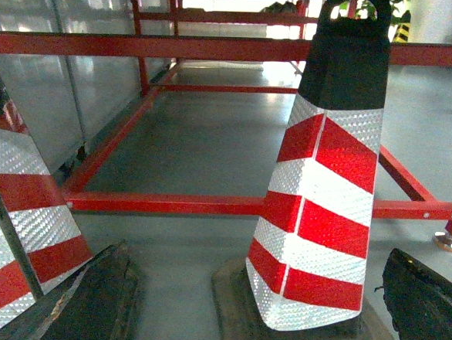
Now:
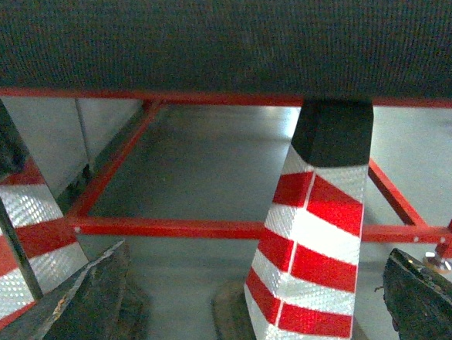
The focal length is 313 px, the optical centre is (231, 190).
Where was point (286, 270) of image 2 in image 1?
[292, 231]
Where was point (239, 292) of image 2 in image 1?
[240, 268]
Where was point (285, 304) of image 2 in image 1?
[290, 269]
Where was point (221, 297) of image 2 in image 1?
[221, 273]
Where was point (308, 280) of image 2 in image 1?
[317, 242]
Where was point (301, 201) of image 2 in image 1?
[310, 150]
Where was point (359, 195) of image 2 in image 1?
[373, 144]
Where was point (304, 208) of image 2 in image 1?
[313, 158]
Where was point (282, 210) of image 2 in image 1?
[288, 166]
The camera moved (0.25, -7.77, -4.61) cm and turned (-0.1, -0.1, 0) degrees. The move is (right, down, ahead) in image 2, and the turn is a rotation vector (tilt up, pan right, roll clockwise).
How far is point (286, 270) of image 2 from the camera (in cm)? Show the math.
In image 1: (292, 231)
Lens distortion: small
Without the rotation = (292, 231) rotated by (0.1, 0.1, 0) degrees = (293, 230)
Parallax in y = 230 - 270 = -40 px
Pixels from centre = 230 - 190 = 40 px
Depth = (focal length × move down - pixels from centre × move ahead) / parallax = (313 × (-7.77) - 40 × (-4.61)) / (-40) = (-2432.01 - (-184.4)) / (-40) = -2247.61 / (-40) = 56.2 cm
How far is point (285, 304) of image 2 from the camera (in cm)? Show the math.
In image 1: (290, 269)
Lens distortion: small
Without the rotation = (290, 269) rotated by (0.1, 0.1, 0) degrees = (291, 268)
Parallax in y = 268 - 304 = -36 px
Pixels from centre = 268 - 190 = 78 px
Depth = (focal length × move down - pixels from centre × move ahead) / parallax = (313 × (-7.77) - 78 × (-4.61)) / (-36) = (-2432.01 - (-359.58)) / (-36) = -2072.43 / (-36) = 57.6 cm
